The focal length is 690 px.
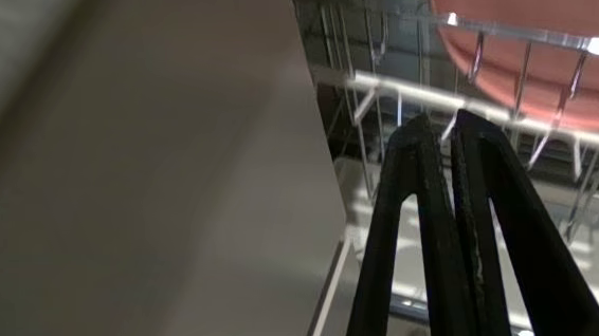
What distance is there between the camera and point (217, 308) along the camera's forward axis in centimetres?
33.4

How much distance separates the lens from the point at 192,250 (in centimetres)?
29.7

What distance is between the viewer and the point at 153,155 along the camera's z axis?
0.25 meters

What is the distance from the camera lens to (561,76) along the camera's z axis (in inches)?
18.76

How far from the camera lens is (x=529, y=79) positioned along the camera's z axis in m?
0.49

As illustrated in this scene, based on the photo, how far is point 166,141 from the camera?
0.26 m
